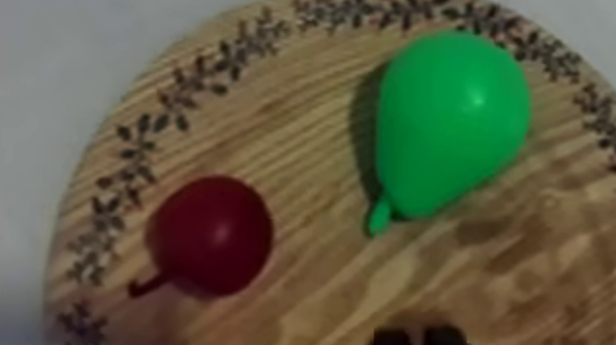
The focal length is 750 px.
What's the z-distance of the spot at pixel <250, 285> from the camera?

33.9 cm.

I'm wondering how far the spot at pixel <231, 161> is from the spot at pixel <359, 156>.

6.3 cm.

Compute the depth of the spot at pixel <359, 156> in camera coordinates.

36.5 cm.

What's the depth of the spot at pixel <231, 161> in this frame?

35.1 cm.

